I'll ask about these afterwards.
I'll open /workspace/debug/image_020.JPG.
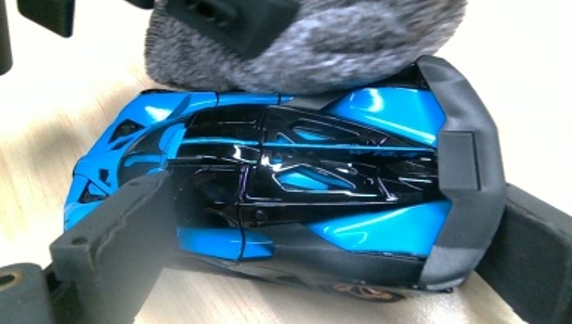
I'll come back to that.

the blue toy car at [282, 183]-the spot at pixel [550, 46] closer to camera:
the blue toy car at [282, 183]
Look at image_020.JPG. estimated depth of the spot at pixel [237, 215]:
8 centimetres
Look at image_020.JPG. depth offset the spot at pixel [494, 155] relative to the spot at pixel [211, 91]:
-5 centimetres
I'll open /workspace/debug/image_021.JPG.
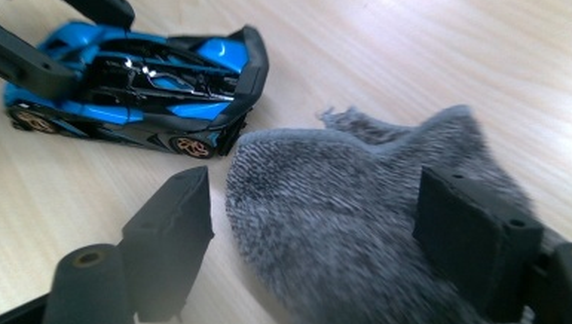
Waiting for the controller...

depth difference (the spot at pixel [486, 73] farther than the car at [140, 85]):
4 centimetres
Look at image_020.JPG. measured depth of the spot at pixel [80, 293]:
6 centimetres
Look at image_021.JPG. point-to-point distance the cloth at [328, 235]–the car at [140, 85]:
12 centimetres
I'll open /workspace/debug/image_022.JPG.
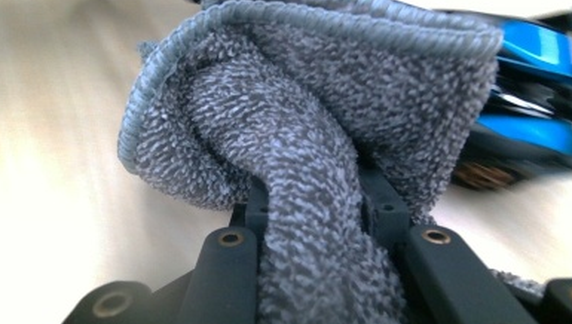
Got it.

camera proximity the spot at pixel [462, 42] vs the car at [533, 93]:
the spot at pixel [462, 42]
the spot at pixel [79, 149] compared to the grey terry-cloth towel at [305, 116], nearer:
the grey terry-cloth towel at [305, 116]
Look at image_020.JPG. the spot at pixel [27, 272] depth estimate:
6 centimetres
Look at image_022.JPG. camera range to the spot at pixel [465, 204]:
12 centimetres
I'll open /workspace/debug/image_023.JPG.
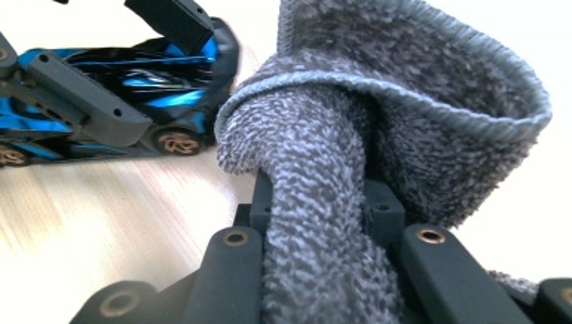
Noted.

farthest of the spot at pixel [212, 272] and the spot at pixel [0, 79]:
the spot at pixel [0, 79]
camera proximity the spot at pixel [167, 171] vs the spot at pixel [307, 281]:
the spot at pixel [307, 281]
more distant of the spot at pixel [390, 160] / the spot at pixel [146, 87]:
the spot at pixel [146, 87]
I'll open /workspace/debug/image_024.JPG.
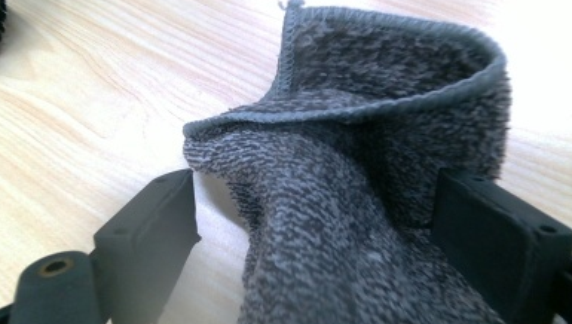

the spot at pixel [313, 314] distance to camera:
7 centimetres
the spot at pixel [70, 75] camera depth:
19 centimetres
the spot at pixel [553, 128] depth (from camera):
16 centimetres
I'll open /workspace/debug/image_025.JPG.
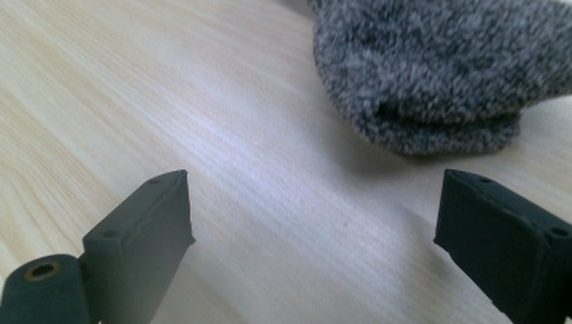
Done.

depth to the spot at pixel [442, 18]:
10 centimetres
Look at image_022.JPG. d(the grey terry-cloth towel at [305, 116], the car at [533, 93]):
9 centimetres
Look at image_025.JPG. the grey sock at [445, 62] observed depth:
10 centimetres
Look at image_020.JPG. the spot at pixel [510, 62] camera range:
13 centimetres
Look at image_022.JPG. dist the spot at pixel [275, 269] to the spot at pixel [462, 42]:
6 centimetres
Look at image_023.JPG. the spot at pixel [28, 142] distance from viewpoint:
15 centimetres
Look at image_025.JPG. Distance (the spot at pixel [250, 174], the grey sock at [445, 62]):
8 centimetres
